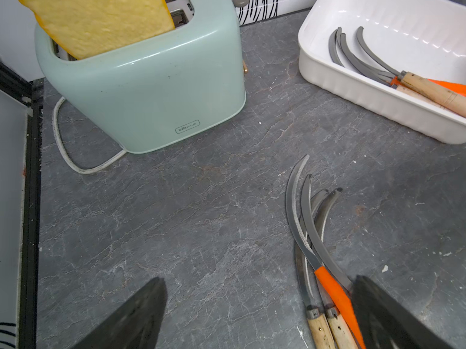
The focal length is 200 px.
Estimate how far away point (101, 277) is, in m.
0.286
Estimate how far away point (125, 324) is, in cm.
6.5
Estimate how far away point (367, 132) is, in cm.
36.8
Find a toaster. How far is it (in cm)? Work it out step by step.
Position in the image: (159, 89)
Edges: (61, 94), (241, 46)
Span in pixels = sqrt((241 - 61)^2 + (94 - 46)^2) = 186 px
Physical span ≈ 20.8 cm
Depth = focal length * physical span / span in pixels = 200 * 20.8 / 186 = 22.4 cm
